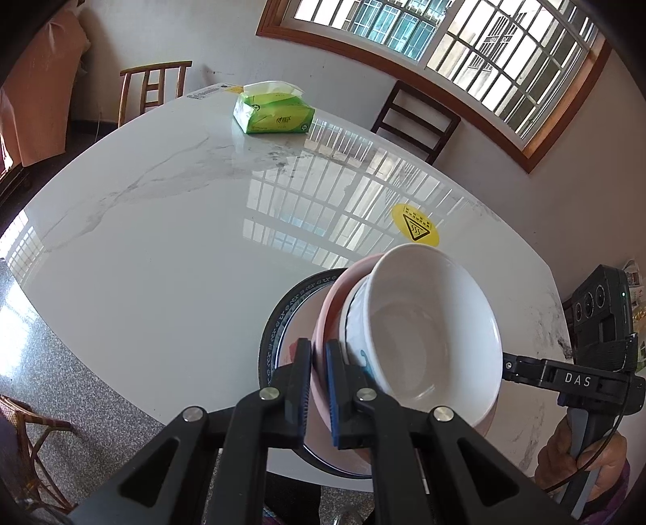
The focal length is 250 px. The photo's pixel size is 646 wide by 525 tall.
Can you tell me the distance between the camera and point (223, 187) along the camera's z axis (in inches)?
11.71

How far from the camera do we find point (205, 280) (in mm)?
226

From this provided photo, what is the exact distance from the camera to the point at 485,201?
113.7 cm

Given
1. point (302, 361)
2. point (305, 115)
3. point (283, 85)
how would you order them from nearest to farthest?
1. point (302, 361)
2. point (283, 85)
3. point (305, 115)

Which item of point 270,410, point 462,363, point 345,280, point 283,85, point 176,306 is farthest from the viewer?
point 283,85

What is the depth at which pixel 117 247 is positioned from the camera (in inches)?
8.10

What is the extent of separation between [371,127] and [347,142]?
71.8 centimetres

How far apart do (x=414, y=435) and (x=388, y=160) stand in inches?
21.84

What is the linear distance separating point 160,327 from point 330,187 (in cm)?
30.6

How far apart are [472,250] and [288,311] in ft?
1.359

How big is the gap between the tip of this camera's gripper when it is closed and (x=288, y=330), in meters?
0.060

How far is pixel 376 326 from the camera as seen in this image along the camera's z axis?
0.511ft

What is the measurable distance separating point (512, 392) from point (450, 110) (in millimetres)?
1154

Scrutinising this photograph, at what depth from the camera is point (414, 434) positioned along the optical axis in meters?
0.062

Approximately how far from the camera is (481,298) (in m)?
0.151

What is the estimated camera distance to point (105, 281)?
0.605 feet

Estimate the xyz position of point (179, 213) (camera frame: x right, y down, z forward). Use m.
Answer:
(-0.165, -0.079, 0.256)

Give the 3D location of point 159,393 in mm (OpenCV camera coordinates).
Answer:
(-132, 94, 159)

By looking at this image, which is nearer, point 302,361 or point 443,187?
point 302,361

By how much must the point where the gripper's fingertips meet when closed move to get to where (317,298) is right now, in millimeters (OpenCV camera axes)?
(0, -19, 76)

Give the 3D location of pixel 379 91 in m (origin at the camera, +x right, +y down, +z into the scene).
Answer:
(0.278, -0.857, 0.863)

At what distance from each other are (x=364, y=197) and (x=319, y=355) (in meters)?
0.326

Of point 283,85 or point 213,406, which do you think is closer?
point 213,406

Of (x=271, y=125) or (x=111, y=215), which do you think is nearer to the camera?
(x=111, y=215)

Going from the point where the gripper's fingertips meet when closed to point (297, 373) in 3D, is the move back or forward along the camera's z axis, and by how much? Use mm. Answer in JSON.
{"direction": "back", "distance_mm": 38}

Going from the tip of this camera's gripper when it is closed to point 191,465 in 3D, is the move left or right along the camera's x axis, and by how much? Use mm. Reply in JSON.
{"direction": "left", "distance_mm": 34}

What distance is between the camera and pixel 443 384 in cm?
15.4
